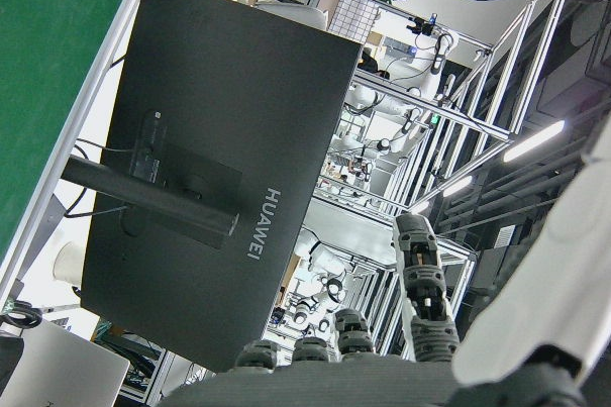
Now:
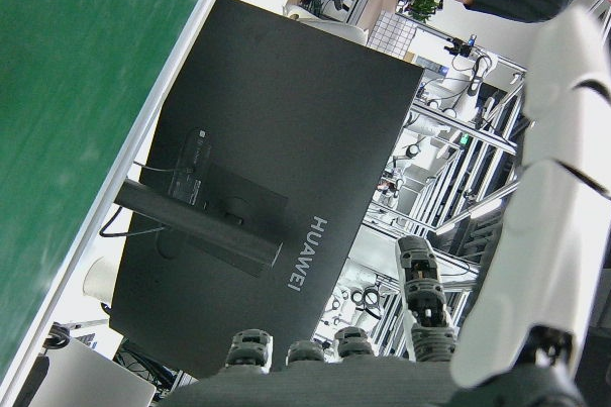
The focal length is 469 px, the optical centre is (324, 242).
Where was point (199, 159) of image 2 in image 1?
[156, 139]
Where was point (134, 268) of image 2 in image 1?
[101, 248]
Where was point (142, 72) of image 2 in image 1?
[80, 51]
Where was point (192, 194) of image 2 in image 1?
[152, 173]
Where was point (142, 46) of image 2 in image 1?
[78, 29]
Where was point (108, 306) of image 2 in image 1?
[79, 289]
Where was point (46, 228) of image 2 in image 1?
[4, 187]
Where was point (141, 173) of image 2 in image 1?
[102, 154]
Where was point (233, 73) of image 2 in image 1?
[183, 55]
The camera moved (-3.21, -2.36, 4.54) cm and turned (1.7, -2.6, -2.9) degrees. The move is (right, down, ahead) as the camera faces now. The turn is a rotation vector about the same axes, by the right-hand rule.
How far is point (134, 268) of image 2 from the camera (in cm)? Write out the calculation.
In image 1: (101, 248)
Lens distortion: small
With the camera's turn undone = (101, 248) rotated by (-1.7, 2.6, 2.9) degrees = (126, 251)
Parallax in y = 251 - 268 = -17 px
Pixels from centre = 251 - 242 = 9 px
Depth = (focal length * move down - pixels from centre * move ahead) / parallax = (469 * (-2.36) - 9 * 4.54) / (-17) = (-1106.84 - 40.86) / (-17) = -1147.7 / (-17) = 67.5 cm
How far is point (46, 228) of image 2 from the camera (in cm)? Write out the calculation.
In image 1: (4, 187)
Lens distortion: small
With the camera's turn undone = (4, 187) rotated by (-1.7, 2.6, 2.9) degrees = (38, 187)
Parallax in y = 187 - 228 = -41 px
Pixels from centre = 187 - 242 = -55 px
Depth = (focal length * move down - pixels from centre * move ahead) / parallax = (469 * (-2.36) - (-55) * 4.54) / (-41) = (-1106.84 - (-249.7)) / (-41) = -857.14 / (-41) = 20.9 cm
